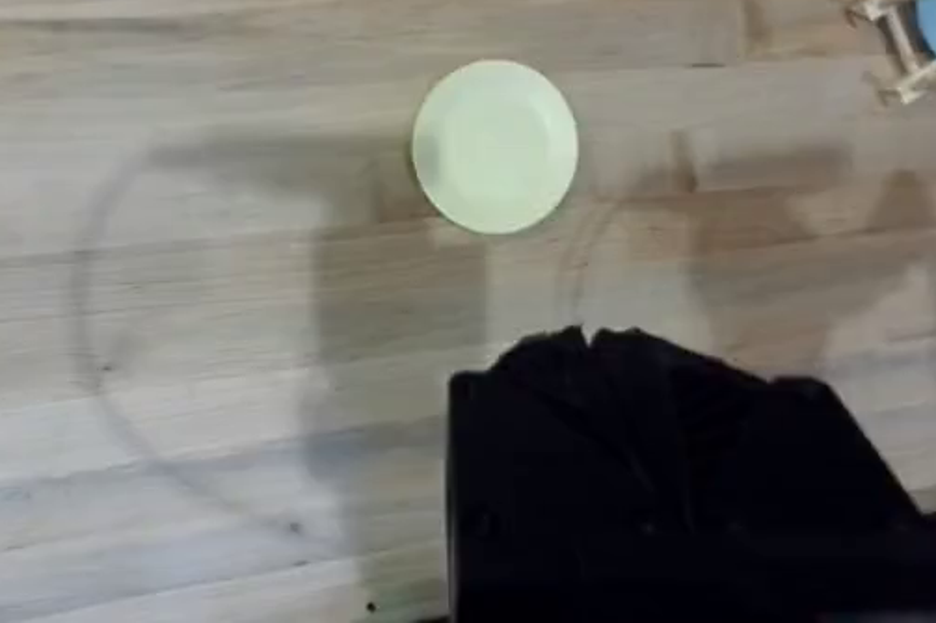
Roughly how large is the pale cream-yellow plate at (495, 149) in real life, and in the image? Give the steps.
Physical size ≈ 11.3 cm
Edge pixels: (494, 62), (494, 233)
Size in pixels = 233 - 62 = 171 px
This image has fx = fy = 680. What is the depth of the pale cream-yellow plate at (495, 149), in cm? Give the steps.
Depth = focal length * physical size / size in pixels = 680 * 11.3 / 171 = 44.9 cm
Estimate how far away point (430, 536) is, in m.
0.48
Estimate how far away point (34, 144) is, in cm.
40.6
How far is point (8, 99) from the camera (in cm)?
40.1
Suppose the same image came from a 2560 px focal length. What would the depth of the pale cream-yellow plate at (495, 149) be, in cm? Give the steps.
Depth = focal length * physical size / size in pixels = 2560 * 11.3 / 171 = 169.2 cm
